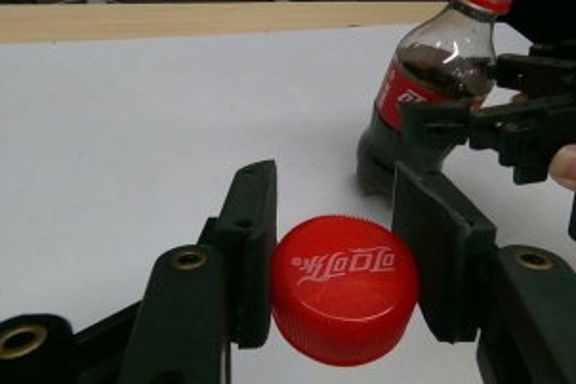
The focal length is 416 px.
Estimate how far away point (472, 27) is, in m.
0.237
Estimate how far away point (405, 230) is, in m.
0.105
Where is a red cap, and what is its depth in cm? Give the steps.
Pixel: (344, 287)
Opposite edges: (345, 216), (345, 365)
Size in pixels = 365 - 216 = 149 px
True size ~ 3.3 cm
Distance = focal length * true size / size in pixels = 416 * 3.3 / 149 = 9.2 cm
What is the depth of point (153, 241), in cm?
25.3
